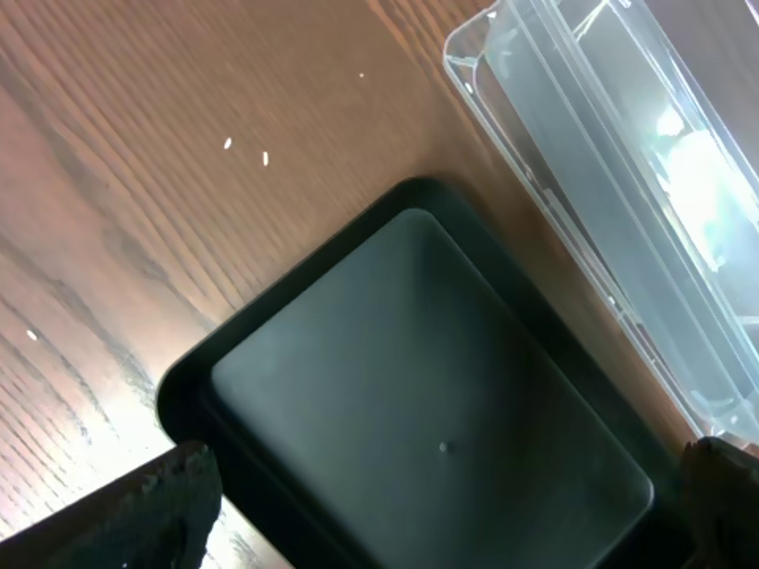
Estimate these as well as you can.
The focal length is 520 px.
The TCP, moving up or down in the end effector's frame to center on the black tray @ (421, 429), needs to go 13.7 cm down.
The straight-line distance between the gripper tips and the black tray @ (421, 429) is 21.4 cm.
